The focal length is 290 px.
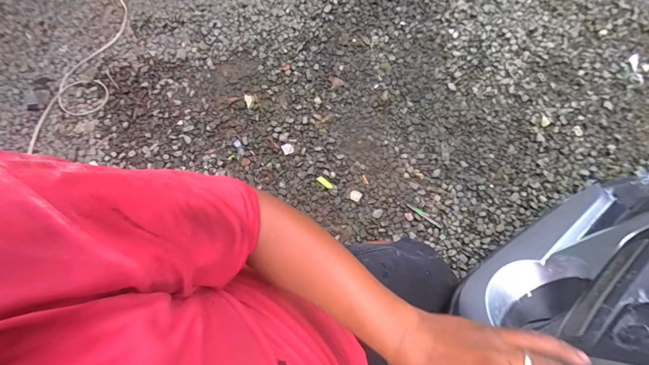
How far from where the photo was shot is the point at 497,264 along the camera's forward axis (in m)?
0.512

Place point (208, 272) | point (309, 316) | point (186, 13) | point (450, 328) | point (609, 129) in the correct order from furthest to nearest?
point (186, 13) > point (609, 129) > point (309, 316) > point (450, 328) > point (208, 272)

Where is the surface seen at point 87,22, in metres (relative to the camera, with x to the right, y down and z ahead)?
(-0.870, -0.588, 1.055)

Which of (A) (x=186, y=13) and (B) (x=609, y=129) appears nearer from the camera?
(B) (x=609, y=129)

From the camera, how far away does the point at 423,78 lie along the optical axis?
104.5 centimetres

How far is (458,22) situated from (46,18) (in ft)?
5.000

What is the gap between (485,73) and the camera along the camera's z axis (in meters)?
1.042

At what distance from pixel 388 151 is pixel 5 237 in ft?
3.029

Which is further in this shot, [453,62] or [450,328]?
[453,62]

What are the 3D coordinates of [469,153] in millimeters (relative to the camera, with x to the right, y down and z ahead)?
(491, -98, 970)

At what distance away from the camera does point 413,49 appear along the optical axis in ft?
3.533

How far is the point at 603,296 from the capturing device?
330mm

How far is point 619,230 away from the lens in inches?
16.04

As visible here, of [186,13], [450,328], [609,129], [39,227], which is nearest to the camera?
[39,227]

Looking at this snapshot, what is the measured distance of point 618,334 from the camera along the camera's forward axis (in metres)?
0.287

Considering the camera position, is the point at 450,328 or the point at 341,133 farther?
the point at 341,133

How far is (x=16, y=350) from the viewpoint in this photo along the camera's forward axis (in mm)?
119

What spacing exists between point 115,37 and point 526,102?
1.509 metres

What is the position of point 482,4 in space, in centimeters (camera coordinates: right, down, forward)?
(61.5, -69.2, 111.7)

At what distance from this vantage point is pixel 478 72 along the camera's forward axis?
1.043 m

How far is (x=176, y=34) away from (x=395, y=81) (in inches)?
33.07

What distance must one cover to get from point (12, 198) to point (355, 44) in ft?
3.678

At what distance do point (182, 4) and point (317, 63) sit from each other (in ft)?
1.941
